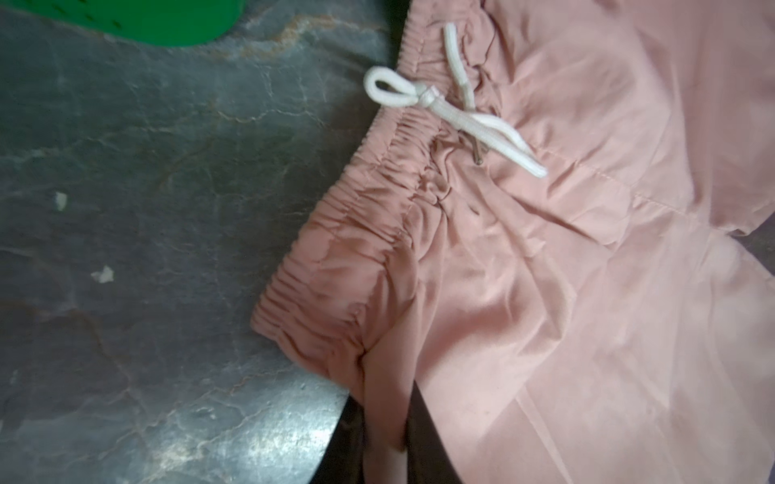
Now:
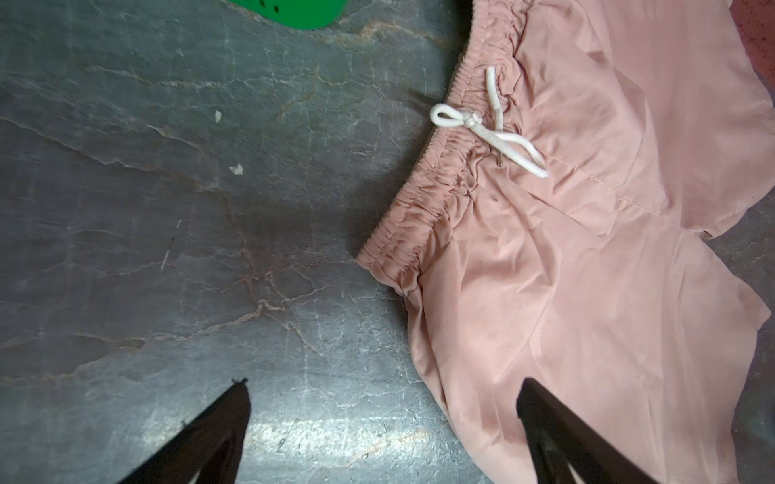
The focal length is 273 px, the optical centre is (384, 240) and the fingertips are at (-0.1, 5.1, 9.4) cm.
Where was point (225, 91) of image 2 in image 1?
[69, 160]
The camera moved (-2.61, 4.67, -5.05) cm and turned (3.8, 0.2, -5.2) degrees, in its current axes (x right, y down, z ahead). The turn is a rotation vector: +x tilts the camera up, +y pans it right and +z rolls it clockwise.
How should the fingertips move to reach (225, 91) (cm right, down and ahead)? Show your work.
Same point in image 1: (69, 160)
Lens distortion: small
With the camera's turn undone = (69, 160) rotated by (-3.8, -0.2, 5.2) degrees = (81, 151)
Parallax in x = 81 - 225 = -144 px
Pixels from centre = 81 - 384 = -303 px
Depth = (focal length * move right - pixels from centre * move ahead) / parallax = (273 * (-2.61) - (-303) * (-5.05)) / (-144) = (-712.53 - 1530.15) / (-144) = -2242.68 / (-144) = 15.6 cm
Right of the camera ~ -9.1 cm
Down from the camera ~ -8.0 cm
Offset = (right, down, depth) - fingertips = (-9.1, -8.0, 15.6) - (-0.1, 5.1, 9.4) = (-9.0, -13.1, 6.2) cm
Between the fingers? no
